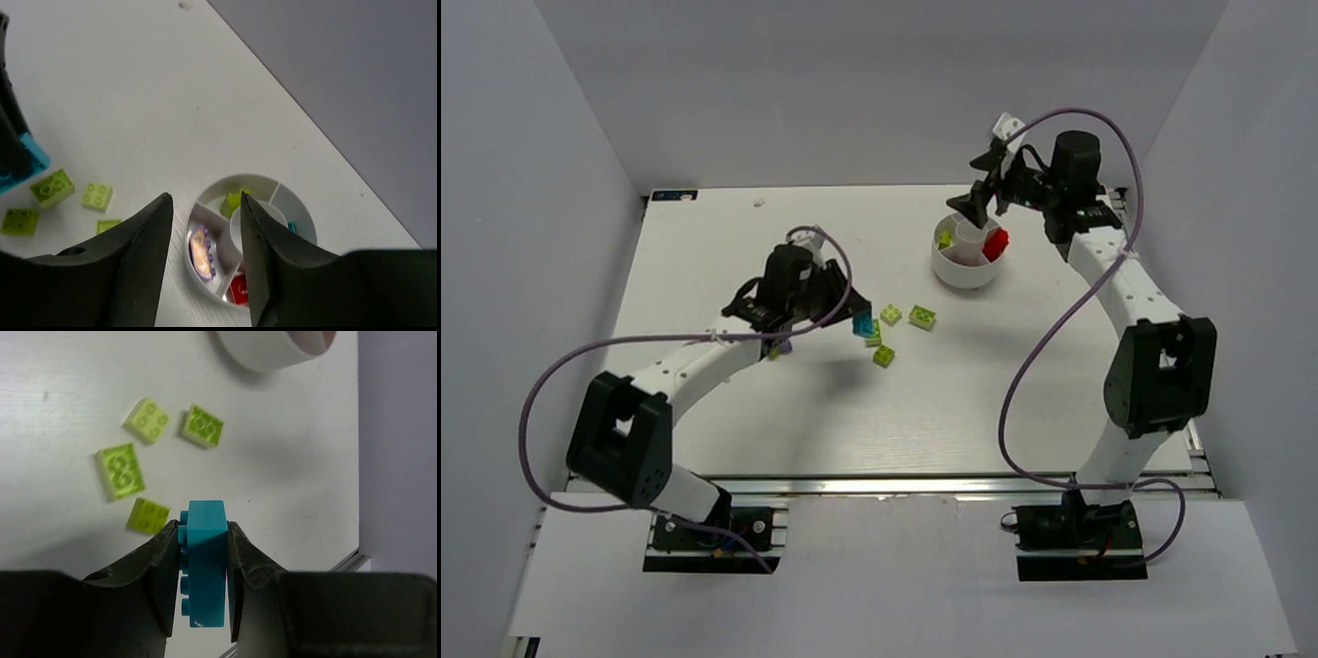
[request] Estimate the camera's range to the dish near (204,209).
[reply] about 32.1 centimetres
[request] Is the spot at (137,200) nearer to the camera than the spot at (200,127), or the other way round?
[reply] the spot at (137,200)
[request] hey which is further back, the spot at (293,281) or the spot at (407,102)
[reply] the spot at (407,102)
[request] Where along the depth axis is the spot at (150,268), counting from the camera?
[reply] about 11.9 centimetres
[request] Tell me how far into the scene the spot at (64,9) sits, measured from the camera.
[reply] about 55.2 centimetres
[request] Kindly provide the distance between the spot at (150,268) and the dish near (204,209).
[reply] about 20.2 centimetres
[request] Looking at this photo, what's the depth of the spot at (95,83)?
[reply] about 48.6 centimetres
